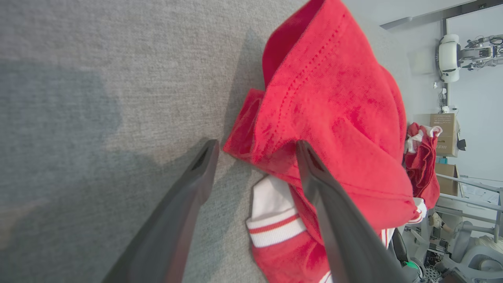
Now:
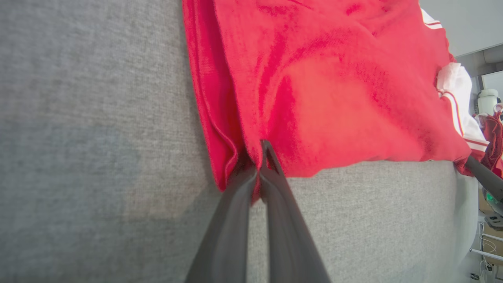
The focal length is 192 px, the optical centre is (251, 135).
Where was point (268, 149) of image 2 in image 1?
moved
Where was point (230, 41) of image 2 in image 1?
moved
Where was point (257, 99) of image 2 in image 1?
moved
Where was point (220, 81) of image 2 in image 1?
moved
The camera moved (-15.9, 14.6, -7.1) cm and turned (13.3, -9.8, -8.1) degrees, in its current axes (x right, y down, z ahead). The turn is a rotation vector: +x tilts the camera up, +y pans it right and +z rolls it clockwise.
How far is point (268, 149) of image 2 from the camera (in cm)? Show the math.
Same point in image 1: it moved, so can't triangulate
Depth ≈ 8.8 cm
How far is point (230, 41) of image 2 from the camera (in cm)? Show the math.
Same point in image 1: it moved, so can't triangulate
Depth ≈ 8.5 cm
